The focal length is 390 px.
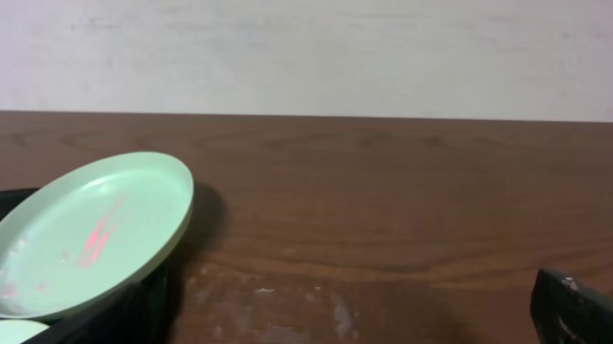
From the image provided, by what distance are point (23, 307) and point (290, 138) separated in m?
0.36

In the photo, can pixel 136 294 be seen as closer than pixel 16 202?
Yes

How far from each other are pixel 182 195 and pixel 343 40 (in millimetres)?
338

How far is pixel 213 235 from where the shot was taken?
389 mm

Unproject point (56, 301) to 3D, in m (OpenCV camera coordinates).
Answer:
(-0.194, 0.101, 0.311)

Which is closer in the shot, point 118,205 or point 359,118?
point 118,205

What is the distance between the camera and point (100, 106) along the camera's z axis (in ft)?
2.19

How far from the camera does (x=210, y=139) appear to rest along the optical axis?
0.57m

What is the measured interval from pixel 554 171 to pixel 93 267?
512 millimetres

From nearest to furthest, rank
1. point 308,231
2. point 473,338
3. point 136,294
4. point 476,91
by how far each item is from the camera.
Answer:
point 136,294
point 473,338
point 308,231
point 476,91

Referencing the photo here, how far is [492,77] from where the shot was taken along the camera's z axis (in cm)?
55.7

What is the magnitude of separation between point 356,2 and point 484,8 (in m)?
0.17

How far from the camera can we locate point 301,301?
312mm

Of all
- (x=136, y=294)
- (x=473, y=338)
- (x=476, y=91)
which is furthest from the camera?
(x=476, y=91)

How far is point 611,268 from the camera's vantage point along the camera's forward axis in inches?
12.68

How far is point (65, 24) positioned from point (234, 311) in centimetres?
53.9

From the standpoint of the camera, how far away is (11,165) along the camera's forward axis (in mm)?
527

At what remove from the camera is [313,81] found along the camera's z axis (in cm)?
60.1

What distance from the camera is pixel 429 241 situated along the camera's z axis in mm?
365

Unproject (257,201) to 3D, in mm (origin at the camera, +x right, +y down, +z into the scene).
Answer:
(-54, 32, 437)

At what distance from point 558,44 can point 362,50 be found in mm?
277

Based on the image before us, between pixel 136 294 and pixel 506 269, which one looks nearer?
pixel 136 294

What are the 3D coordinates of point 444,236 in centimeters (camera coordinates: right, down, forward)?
(13.6, 6.3, 37.0)
